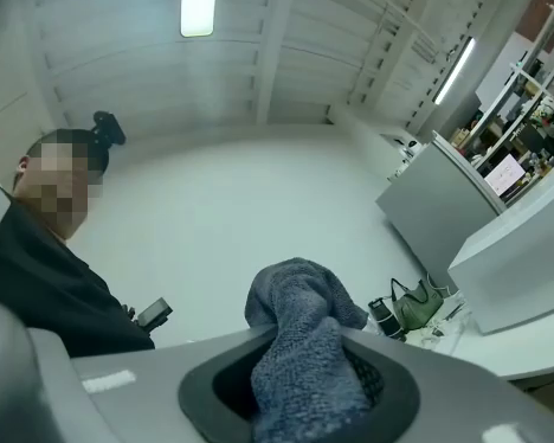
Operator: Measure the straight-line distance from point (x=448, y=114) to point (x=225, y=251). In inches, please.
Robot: 165.7
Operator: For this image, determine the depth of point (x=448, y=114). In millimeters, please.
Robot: 2181
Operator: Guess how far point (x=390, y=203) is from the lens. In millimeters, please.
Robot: 962
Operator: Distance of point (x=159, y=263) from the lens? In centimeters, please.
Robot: 79.4
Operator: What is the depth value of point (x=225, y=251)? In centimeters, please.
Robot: 87.7
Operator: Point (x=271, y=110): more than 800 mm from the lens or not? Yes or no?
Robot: Yes.
